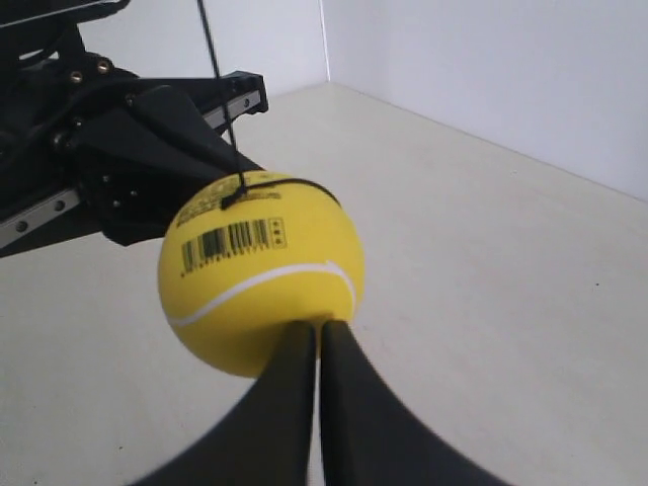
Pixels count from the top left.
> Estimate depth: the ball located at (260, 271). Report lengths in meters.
0.109 m.
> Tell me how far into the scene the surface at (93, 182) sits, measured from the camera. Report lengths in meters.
0.187 m.
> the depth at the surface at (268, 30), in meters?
0.849 m.
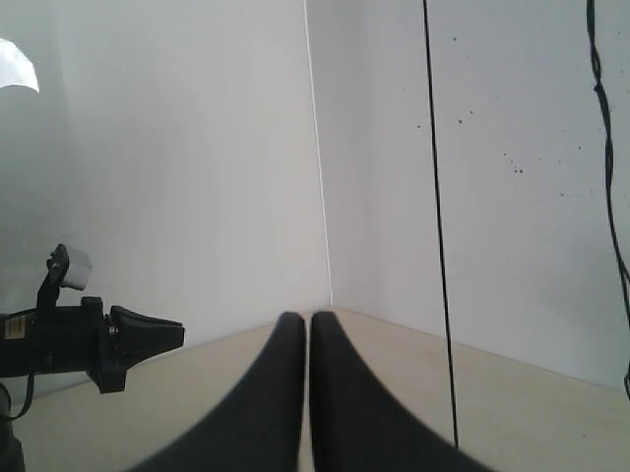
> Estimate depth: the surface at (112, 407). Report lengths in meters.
0.752 m.
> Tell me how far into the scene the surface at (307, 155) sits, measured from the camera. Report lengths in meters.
1.106 m.
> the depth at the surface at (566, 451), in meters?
0.556 m.
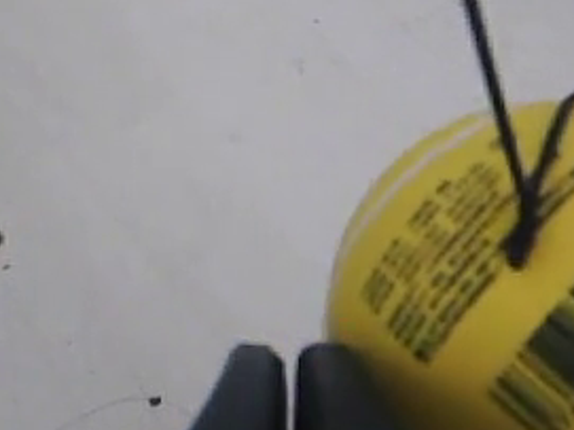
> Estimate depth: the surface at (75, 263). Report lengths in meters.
0.359 m.
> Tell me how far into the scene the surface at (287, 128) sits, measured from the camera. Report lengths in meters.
0.373 m.
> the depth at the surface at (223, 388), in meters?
0.104 m.
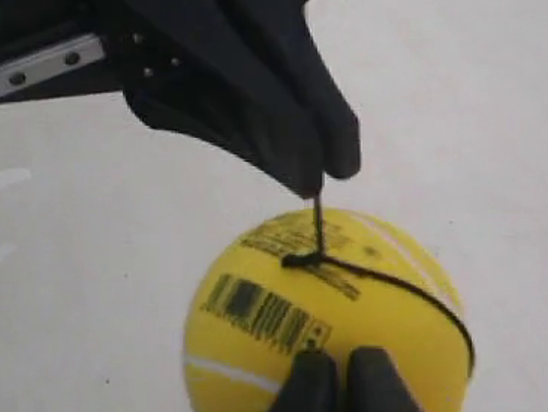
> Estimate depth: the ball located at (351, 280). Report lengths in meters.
0.119 m.
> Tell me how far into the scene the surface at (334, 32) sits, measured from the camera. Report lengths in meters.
0.594 m.
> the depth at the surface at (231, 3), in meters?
0.177 m.
